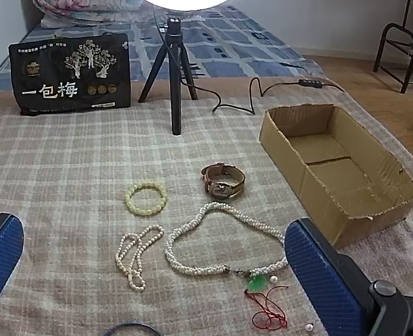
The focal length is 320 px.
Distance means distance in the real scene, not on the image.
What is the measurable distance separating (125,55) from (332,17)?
1837 millimetres

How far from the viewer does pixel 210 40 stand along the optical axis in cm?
104.9

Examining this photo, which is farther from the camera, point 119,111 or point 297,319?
point 119,111

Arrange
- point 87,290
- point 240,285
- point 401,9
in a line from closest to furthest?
point 87,290 → point 240,285 → point 401,9

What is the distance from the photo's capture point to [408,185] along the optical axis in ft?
1.383

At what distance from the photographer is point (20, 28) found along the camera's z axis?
3.175ft

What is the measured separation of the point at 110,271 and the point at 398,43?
226.5 cm

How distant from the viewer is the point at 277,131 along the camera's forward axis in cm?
48.0

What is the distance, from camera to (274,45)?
110.9 centimetres

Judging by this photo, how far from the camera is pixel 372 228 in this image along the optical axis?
1.271 feet

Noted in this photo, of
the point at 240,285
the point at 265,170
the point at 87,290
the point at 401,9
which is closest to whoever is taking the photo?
the point at 87,290

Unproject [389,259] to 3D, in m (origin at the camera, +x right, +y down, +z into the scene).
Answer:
(0.261, 0.133, 0.377)

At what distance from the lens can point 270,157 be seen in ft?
1.746

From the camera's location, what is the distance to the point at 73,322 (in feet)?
0.918

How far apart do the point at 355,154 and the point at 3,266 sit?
56.5cm

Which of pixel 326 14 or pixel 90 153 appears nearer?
pixel 90 153

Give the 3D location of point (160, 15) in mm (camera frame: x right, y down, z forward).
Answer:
(-176, -620, 1175)

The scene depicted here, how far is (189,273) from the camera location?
1.142 feet

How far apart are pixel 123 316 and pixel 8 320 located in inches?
4.87

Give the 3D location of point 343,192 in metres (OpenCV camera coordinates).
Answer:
(0.216, 0.043, 0.468)

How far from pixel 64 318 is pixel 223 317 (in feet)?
0.541

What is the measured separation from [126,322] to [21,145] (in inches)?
14.08

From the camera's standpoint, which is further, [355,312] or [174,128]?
[174,128]
